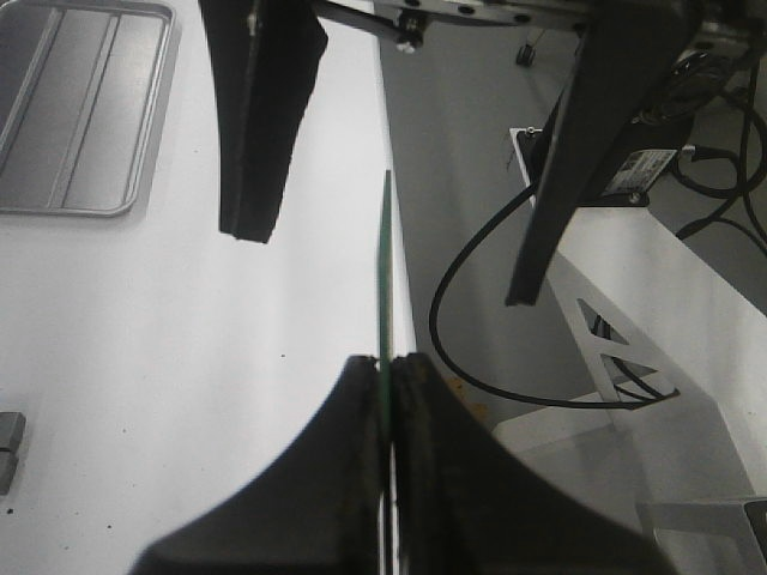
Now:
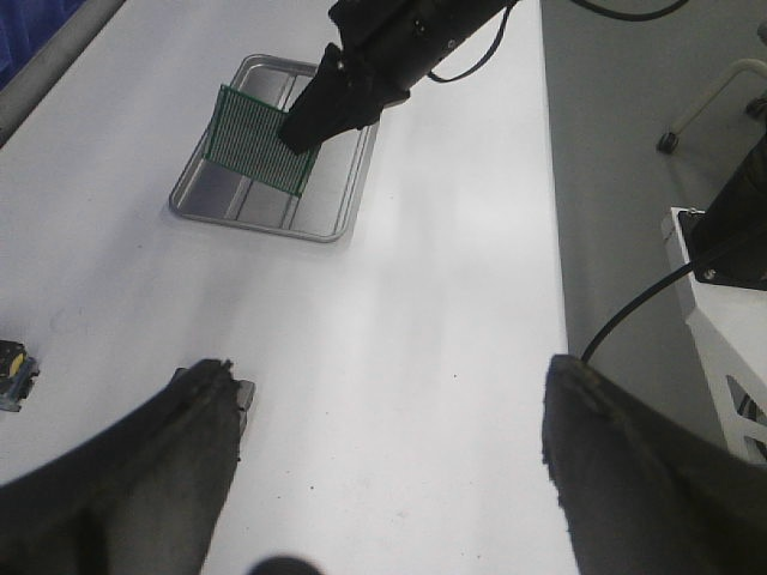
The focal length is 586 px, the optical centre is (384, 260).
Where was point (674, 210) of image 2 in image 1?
[513, 131]
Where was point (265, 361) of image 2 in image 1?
[38, 379]
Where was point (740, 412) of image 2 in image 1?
[594, 332]
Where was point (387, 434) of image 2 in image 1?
[203, 441]
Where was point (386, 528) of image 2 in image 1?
hidden
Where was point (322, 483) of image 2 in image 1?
[123, 519]
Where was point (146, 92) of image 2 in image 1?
out of view
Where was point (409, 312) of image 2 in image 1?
[224, 288]
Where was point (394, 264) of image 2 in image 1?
[203, 232]
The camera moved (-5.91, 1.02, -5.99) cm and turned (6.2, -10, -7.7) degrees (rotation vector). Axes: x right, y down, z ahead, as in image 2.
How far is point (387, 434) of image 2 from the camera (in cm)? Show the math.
Match in image 1: (203, 441)
Lens distortion: small
Corrected for the turn = (203, 441) rotated by (-6.2, 10, 7.7) degrees = (279, 484)
Shift in x = 279 - 387 = -108 px
Pixels from centre = 279 - 384 = -105 px
Depth = (focal length · move right - pixels from centre · move ahead) / shift = (586 · (-5.91) - (-105) · (-5.99)) / (-108) = (-3463.26 - 628.95) / (-108) = -4092.21 / (-108) = 37.9 cm
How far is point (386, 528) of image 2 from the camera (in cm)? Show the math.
Match in image 1: hidden, so can't triangulate
Estimated depth ≈ 34.9 cm
